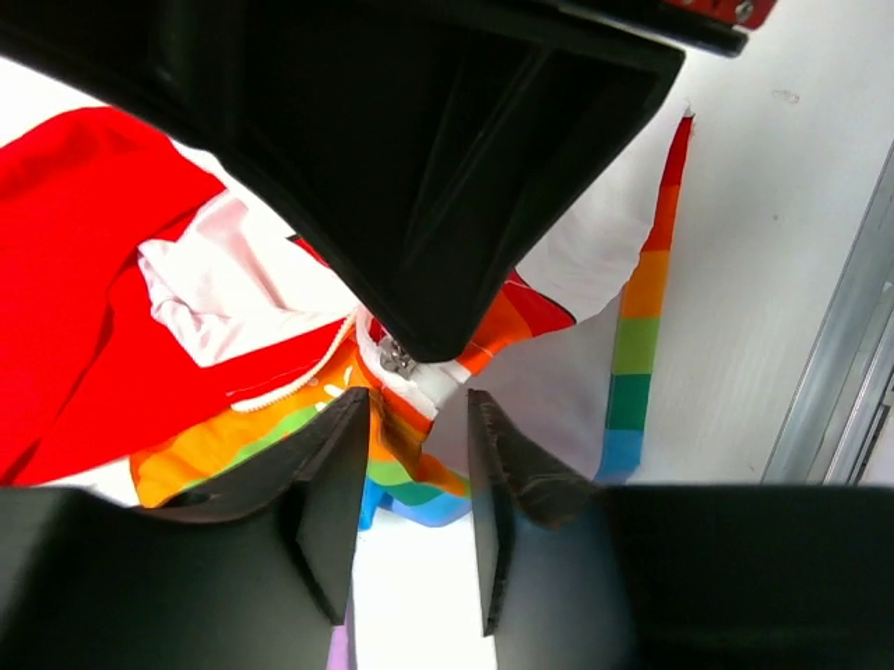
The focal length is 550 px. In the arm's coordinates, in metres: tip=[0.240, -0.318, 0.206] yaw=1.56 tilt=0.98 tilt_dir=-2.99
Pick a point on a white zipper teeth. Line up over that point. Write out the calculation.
White zipper teeth: pixel (256, 404)
Spot straight below the gripper: (416, 401)
Offset right in the image ≈ -0.158 m
Offset up in the image ≈ -0.009 m
Image right, in the arm's axes = (cos(yaw), sin(yaw)) = (cos(1.56), sin(1.56)) = (0.011, 1.000)
Image up, in the arm's axes = (-sin(yaw), cos(yaw)) = (-1.000, 0.011)
Move = offset right × image right + offset up × image up = -0.158 × (0.011, 1.000) + (-0.009) × (-1.000, 0.011) = (0.007, -0.158) m
New position = tip + move = (0.240, -0.318) + (0.007, -0.158) = (0.247, -0.476) m
Distance to move = √(0.007² + (-0.158)²) = 0.158 m
Lined up already (within 0.02 m)? 0.158 ≥ 0.02, so no
